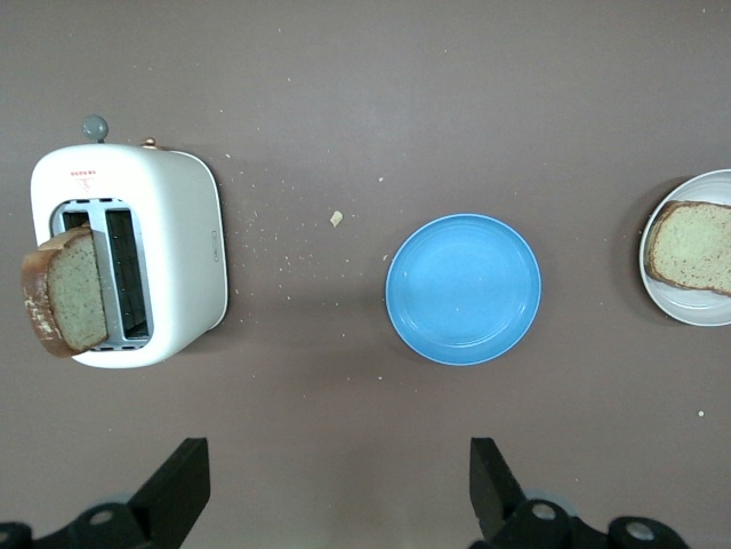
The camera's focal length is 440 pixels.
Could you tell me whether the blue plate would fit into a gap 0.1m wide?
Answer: No.
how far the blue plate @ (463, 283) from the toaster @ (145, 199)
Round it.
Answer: Going straight from the blue plate @ (463, 283) to the toaster @ (145, 199) covers 0.38m.
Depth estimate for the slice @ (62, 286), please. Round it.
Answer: Looking through the camera, the slice @ (62, 286) is about 0.38m away.
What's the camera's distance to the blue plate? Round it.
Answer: The blue plate appears at a camera distance of 0.58m.
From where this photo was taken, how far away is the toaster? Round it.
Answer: In this image, the depth of the toaster is roughly 0.42m.
